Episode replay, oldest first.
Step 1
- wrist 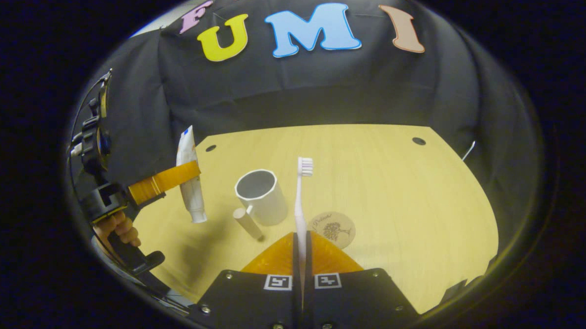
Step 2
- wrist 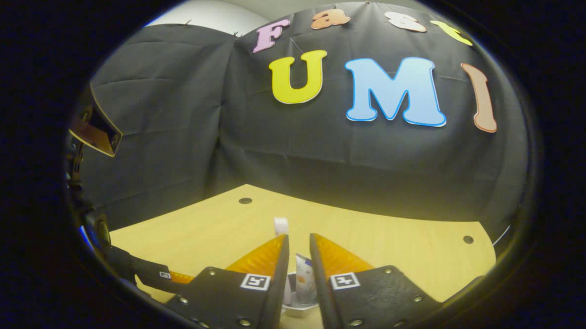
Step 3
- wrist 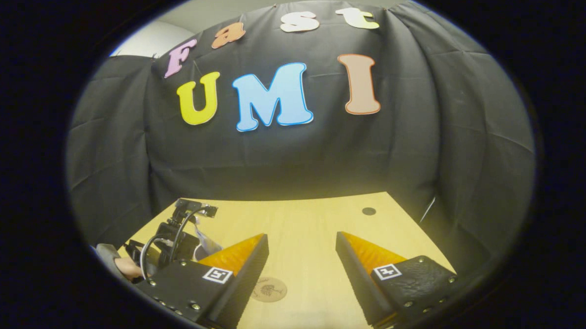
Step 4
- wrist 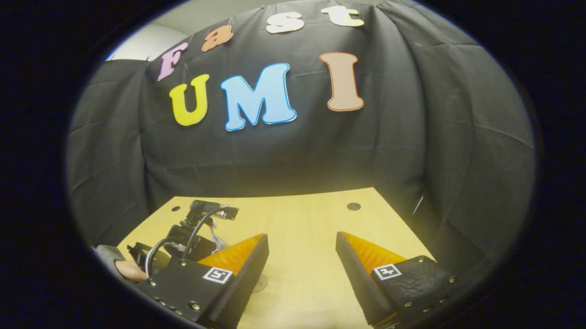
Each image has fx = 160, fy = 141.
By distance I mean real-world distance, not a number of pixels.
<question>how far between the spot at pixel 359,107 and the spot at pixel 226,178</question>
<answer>Looks like 0.738 m.</answer>
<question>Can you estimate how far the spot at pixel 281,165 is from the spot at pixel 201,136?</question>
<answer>0.489 m</answer>
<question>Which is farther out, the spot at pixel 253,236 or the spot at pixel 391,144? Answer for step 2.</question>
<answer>The spot at pixel 391,144 is deeper.</answer>
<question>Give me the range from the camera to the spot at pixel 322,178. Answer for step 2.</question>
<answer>Somewhere near 0.631 m.</answer>
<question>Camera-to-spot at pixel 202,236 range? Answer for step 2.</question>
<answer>It's roughly 0.313 m from the lens.</answer>
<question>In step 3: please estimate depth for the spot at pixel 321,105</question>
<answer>The camera is 0.572 m from the spot at pixel 321,105.</answer>
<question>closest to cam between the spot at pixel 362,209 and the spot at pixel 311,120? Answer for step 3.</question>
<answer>The spot at pixel 362,209, by the look of it.</answer>
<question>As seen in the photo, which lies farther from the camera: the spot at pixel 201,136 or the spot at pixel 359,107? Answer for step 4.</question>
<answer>The spot at pixel 201,136 lies farther out.</answer>
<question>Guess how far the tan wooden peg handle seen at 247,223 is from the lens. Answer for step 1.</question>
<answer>The camera is 0.188 m from the tan wooden peg handle seen at 247,223.</answer>
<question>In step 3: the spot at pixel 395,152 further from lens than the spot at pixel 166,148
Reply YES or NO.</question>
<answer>NO</answer>
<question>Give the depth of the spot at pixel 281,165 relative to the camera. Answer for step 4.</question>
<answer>0.701 m from the camera.</answer>
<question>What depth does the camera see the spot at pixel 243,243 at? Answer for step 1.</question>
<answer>Its depth is about 0.233 m.</answer>
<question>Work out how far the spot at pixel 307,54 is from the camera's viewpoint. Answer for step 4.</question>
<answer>0.527 m, roughly.</answer>
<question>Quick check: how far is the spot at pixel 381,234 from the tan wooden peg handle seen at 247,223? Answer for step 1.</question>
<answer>~0.208 m</answer>
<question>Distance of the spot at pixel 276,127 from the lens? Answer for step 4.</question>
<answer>About 0.652 m from the camera.</answer>
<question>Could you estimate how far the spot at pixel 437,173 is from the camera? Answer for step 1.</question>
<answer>Looks like 0.281 m.</answer>
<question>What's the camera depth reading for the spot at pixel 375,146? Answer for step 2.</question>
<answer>I'd say 0.489 m.</answer>
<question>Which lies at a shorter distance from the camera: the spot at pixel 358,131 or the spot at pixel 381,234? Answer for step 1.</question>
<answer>Pretty sure it's the spot at pixel 381,234.</answer>
